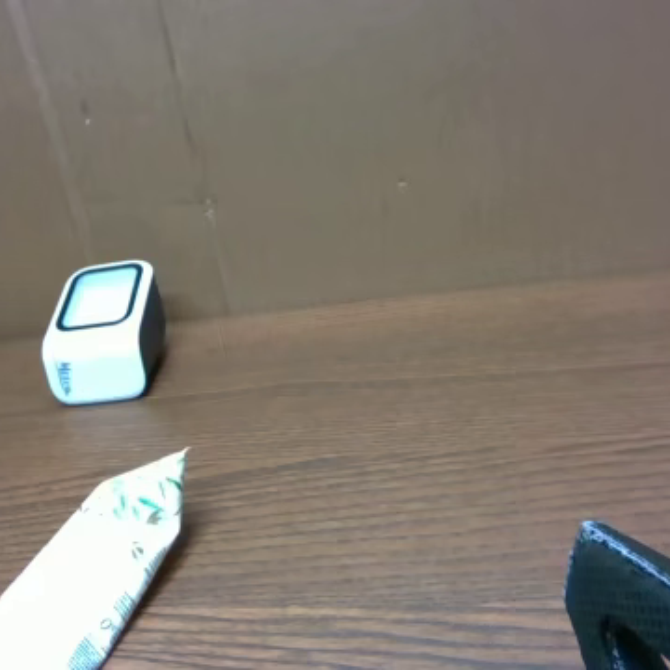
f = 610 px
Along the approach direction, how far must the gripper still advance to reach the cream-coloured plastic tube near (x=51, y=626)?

12cm.

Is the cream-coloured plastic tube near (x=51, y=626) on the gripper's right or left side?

Left.

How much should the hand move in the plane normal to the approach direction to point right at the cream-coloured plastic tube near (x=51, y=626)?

Left: 10cm and down: 17cm.

